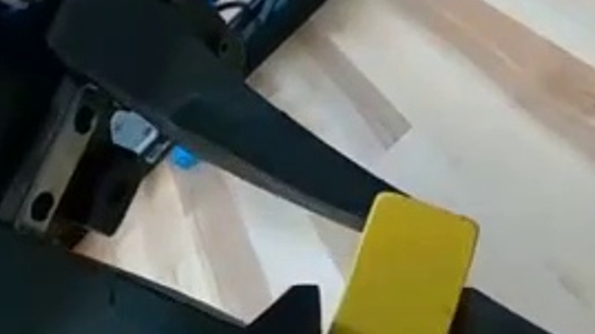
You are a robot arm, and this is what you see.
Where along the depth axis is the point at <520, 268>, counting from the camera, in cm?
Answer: Approximately 33.2 centimeters
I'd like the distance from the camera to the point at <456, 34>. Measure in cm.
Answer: Approximately 46.9 centimeters
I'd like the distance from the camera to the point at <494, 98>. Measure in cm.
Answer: Approximately 41.1 centimeters
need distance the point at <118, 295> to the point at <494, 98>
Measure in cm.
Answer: Approximately 32.3 centimeters
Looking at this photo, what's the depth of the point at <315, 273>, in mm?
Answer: Approximately 424 millimeters
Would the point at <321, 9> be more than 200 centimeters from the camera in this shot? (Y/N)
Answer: N
